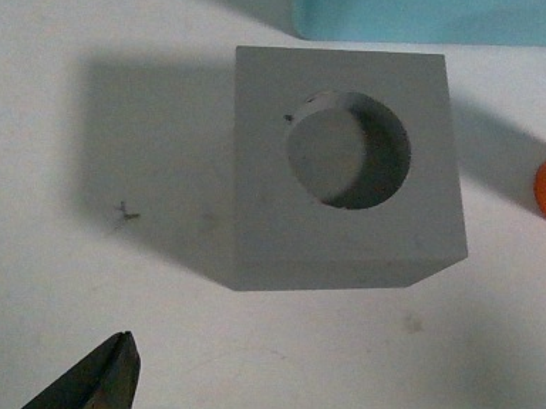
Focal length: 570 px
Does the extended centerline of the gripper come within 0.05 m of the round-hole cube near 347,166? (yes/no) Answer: Yes.
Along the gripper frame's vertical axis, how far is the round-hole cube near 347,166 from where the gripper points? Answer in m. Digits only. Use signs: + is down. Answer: 0.030
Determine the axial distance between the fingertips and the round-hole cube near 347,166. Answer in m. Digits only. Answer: 0.138
